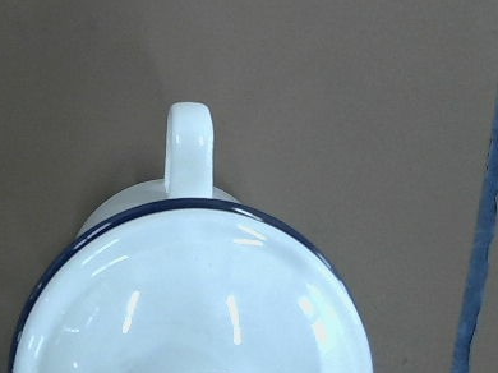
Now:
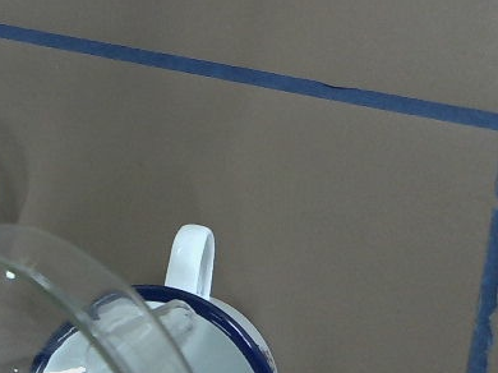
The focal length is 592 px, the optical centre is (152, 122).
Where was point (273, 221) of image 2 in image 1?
[267, 83]
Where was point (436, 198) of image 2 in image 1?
[447, 38]
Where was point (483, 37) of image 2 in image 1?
out of view
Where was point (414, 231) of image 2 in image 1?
[425, 78]
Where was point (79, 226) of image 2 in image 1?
[19, 117]
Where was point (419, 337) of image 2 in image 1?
[431, 193]
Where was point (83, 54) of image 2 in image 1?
out of view
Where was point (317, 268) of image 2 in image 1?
[320, 133]
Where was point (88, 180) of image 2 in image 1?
[22, 55]
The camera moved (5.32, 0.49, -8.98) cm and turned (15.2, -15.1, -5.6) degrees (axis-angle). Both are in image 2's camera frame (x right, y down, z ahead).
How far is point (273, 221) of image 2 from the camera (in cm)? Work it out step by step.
In image 1: (267, 83)
Lens distortion: small
With the camera's turn undone = (267, 83) rotated by (-15.2, 15.1, 5.6) degrees = (443, 268)
Disparity in x = 443 − 273 = 170 px
Pixels from centre = 443 − 152 = 291 px
Depth = (focal length × move right − pixels from centre × move ahead) ÷ disparity = (592 × 5.32 − 291 × (-8.98)) ÷ 170 = (3149.44 − (-2613.18)) ÷ 170 = 5762.62 ÷ 170 = 33.9 cm
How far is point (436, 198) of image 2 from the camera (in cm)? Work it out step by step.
In image 1: (447, 38)
Lens distortion: small
With the camera's turn undone = (447, 38) rotated by (-15.2, 15.1, 5.6) degrees = (680, 240)
Disparity in x = 680 − 436 = 244 px
Pixels from centre = 680 − 152 = 528 px
Depth = (focal length × move right − pixels from centre × move ahead) ÷ disparity = (592 × 5.32 − 528 × (-8.98)) ÷ 244 = (3149.44 − (-4741.44)) ÷ 244 = 7890.88 ÷ 244 = 32.3 cm
